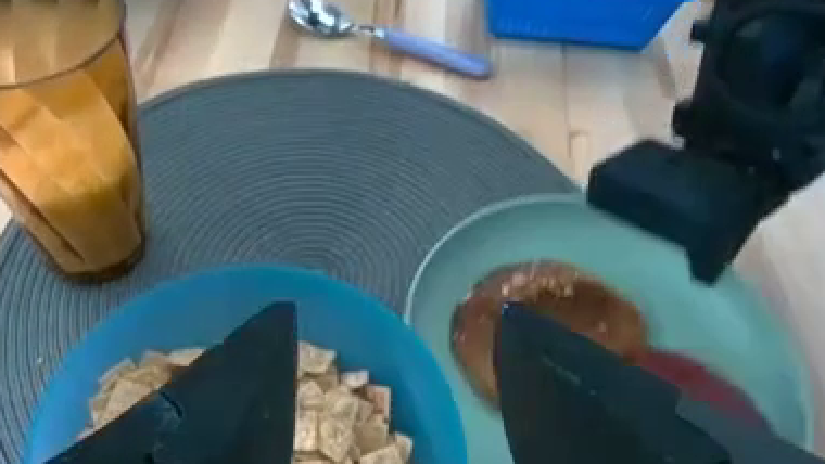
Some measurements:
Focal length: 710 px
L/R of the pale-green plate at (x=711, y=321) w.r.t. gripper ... Right.
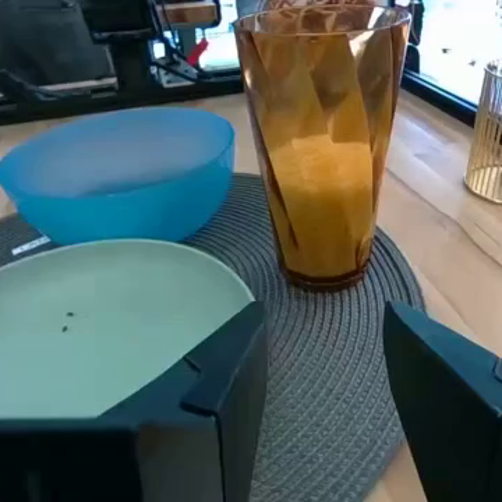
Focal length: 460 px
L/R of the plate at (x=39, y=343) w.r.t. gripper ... Left.
